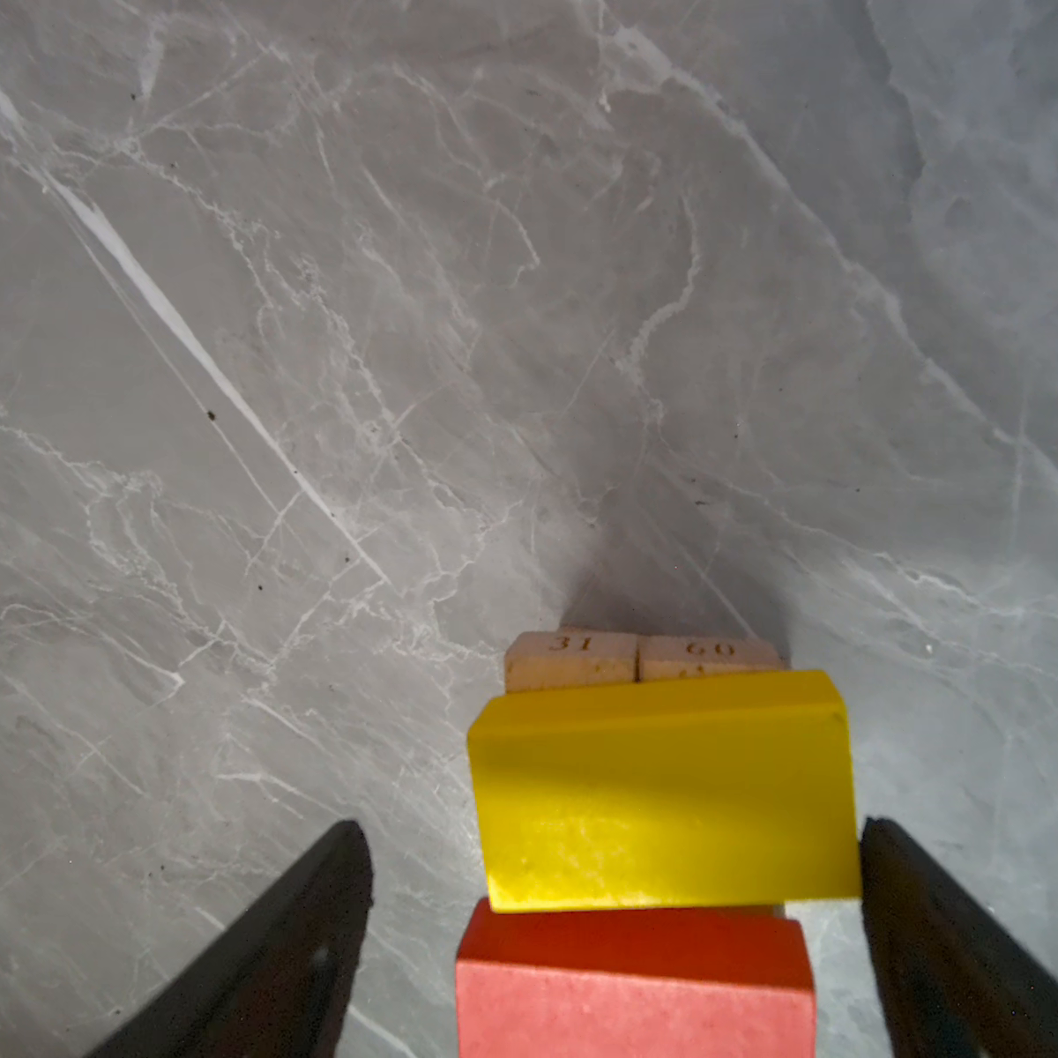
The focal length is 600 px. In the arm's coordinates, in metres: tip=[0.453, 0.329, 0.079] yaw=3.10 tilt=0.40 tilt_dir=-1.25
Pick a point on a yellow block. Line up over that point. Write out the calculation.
Yellow block: at (659, 795)
Spot straight below the gripper: (606, 852)
Offset right in the image ~ 0.009 m
Offset up in the image ~ 0.009 m
Image right, in the arm's axes = (cos(yaw), sin(yaw)) = (cos(3.10), sin(3.10)) = (-0.999, 0.042)
Image up, in the arm's axes = (-sin(yaw), cos(yaw)) = (-0.042, -0.999)
Move = offset right * image right + offset up * image up = 0.009 * (-0.999, 0.042) + 0.009 * (-0.042, -0.999) = (-0.009, -0.009) m
Goal = tip + move = (0.453, 0.329) + (-0.009, -0.009) = (0.444, 0.320) m
Distance to move = sqrt((-0.009)**2 + (-0.009)**2) = 0.013 m
Lined up to begin with (within 0.02 m)? 0.013 < 0.02, so yes
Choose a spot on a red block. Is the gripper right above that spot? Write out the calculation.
Red block: at (664, 982)
Spot straight below the gripper: (606, 852)
Offset right in the image ~ 0.010 m
Offset up in the image ~ -0.020 m
Image right, in the arm's axes = (cos(yaw), sin(yaw)) = (cos(3.10), sin(3.10)) = (-0.999, 0.042)
Image up, in the arm's axes = (-sin(yaw), cos(yaw)) = (-0.042, -0.999)
Move = offset right * image right + offset up * image up = 0.010 * (-0.999, 0.042) + (-0.020) * (-0.042, -0.999) = (-0.009, 0.020) m
Goal = tip + move = (0.453, 0.329) + (-0.009, 0.020) = (0.444, 0.349) m
Distance to move = sqrt((-0.009)**2 + 0.020**2) = 0.022 m
Lined up (within 0.02 m)? 0.022 >= 0.02, so no
